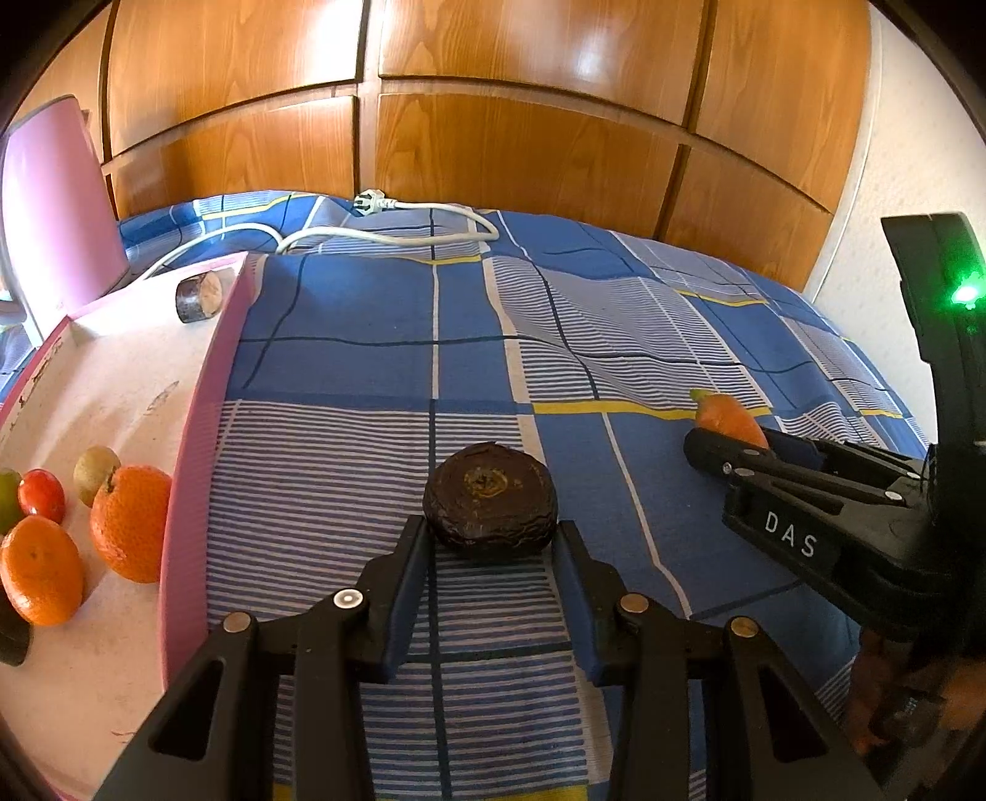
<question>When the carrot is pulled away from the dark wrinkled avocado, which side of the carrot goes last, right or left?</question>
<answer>Left.</answer>
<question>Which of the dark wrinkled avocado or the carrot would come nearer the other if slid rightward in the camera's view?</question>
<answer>The dark wrinkled avocado.</answer>
